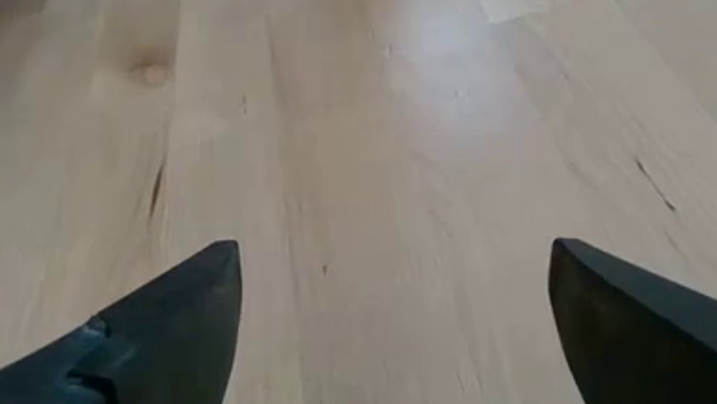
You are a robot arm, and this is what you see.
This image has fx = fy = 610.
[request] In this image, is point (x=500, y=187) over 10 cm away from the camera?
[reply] Yep.
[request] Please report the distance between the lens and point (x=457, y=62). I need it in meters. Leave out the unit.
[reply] 0.235
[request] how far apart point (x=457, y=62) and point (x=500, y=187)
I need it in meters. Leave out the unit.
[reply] 0.065
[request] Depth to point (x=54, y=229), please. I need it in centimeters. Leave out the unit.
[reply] 22.9
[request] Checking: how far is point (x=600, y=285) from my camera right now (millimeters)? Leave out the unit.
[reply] 90
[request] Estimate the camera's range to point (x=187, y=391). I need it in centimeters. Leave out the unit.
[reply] 7.9
